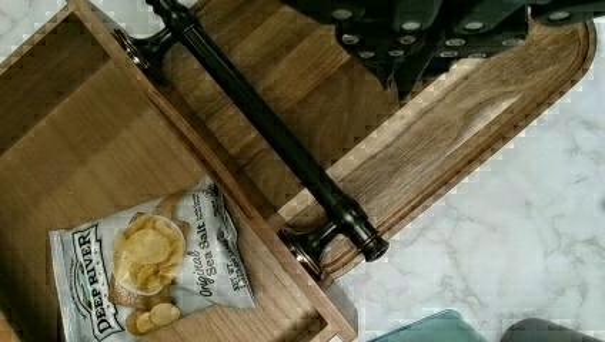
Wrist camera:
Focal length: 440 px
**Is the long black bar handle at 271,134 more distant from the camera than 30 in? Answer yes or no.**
no

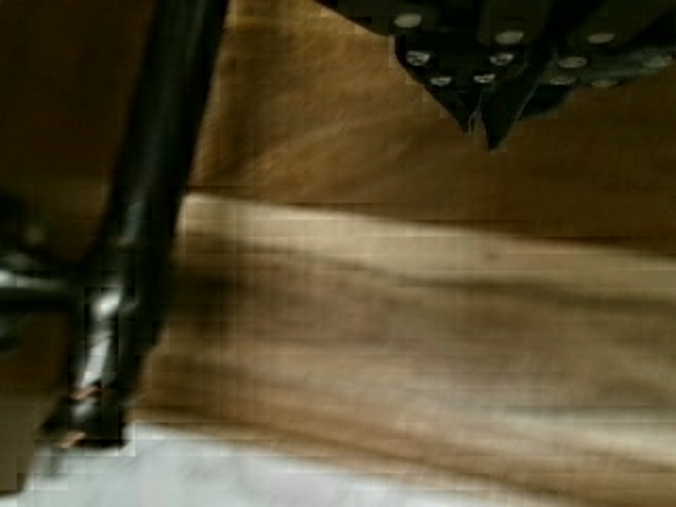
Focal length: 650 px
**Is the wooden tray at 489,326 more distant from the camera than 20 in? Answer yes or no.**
no

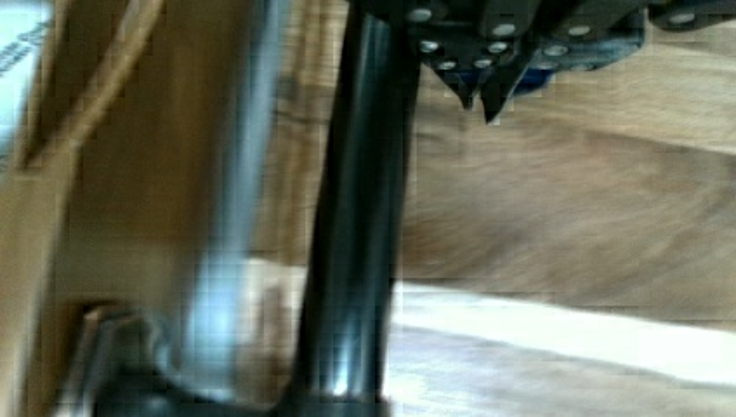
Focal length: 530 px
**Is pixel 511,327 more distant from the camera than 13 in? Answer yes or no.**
no

